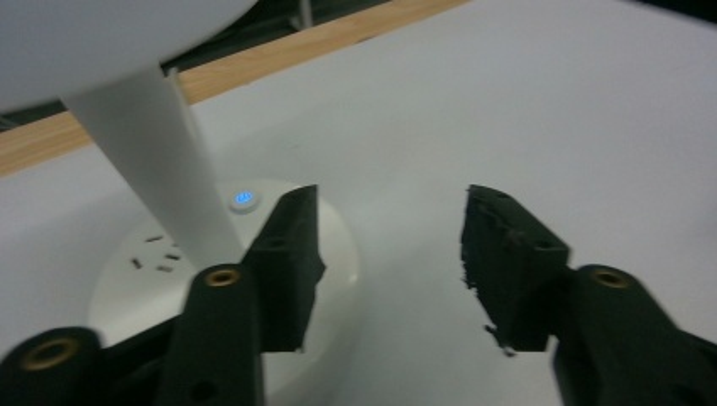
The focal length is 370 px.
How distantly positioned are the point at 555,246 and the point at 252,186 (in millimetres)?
152

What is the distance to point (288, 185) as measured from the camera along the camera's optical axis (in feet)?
0.635

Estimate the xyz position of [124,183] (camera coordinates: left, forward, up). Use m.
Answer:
(0.153, 0.239, 0.012)

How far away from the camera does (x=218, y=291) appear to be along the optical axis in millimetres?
68

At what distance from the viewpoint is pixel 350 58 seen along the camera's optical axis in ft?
1.099

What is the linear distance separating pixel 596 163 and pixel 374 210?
0.152 metres

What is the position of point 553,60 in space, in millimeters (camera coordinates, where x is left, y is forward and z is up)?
(-177, 326, 128)

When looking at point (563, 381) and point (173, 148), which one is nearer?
point (563, 381)

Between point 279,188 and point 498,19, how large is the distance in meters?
0.327

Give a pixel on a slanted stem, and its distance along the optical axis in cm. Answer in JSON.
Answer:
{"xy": [159, 159], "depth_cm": 9.9}

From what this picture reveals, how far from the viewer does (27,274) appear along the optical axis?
196mm

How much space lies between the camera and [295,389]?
0.138 metres

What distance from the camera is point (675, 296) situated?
17.9cm

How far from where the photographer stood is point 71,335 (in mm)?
59

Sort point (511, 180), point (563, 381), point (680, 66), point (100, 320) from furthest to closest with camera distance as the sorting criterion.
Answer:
1. point (680, 66)
2. point (511, 180)
3. point (100, 320)
4. point (563, 381)

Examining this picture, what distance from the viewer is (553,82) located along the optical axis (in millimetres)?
303

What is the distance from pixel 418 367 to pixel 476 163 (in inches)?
5.46

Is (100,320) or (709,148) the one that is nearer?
(100,320)

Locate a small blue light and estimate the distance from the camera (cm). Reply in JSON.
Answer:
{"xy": [244, 198], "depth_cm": 18.5}
